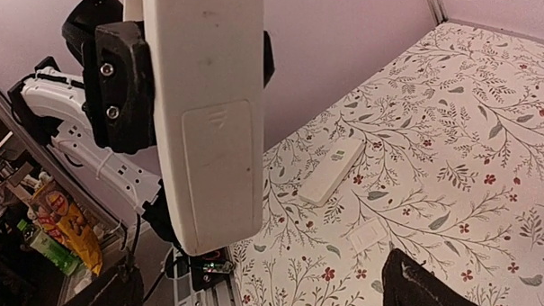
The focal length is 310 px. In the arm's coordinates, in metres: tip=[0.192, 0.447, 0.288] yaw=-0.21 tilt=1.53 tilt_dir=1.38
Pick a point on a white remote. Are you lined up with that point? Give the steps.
White remote: at (325, 179)
Going straight down, the gripper lands: below the image
Gap right in the image ~ -0.027 m
Gap up in the image ~ 0.320 m
Image right, in the arm's axes = (cos(yaw), sin(yaw)) = (cos(-0.21), sin(-0.21)) = (0.978, -0.208)
Image up, in the arm's axes = (-sin(yaw), cos(yaw)) = (0.208, 0.978)
Move = gap right * image right + gap up * image up = -0.027 * (0.978, -0.208) + 0.320 * (0.208, 0.978) = (0.040, 0.319) m
Target = tip + move = (0.192, 0.447) + (0.040, 0.319) = (0.232, 0.766) m
Distance to move = sqrt(0.040**2 + 0.319**2) = 0.321 m
Lined up (within 0.02 m)? 0.321 >= 0.02, so no
